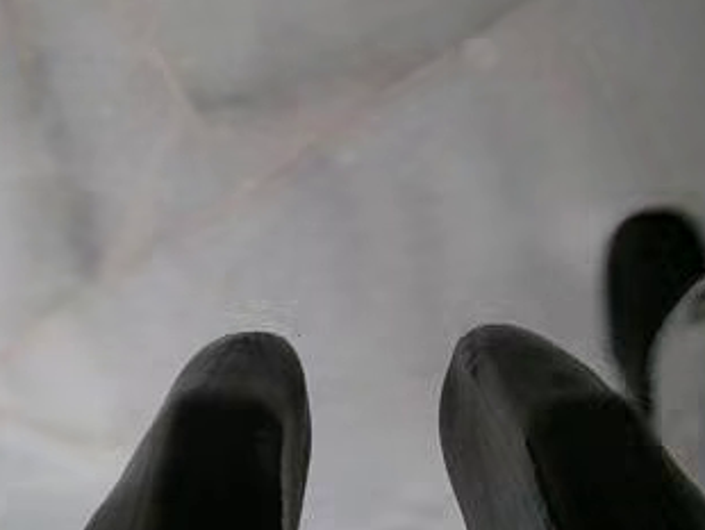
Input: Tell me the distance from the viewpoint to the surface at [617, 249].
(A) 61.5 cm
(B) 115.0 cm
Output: (A)
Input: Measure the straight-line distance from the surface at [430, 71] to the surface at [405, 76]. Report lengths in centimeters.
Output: 1.7 cm
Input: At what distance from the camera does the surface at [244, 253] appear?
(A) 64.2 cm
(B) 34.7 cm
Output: (A)
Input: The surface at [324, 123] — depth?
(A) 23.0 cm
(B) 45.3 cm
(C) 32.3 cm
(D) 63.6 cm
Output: (D)
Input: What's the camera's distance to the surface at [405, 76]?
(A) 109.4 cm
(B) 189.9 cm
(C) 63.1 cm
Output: (C)
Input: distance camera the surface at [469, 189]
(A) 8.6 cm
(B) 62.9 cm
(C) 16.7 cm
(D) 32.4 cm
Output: (B)
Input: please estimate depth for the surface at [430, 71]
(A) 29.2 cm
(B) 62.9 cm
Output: (B)
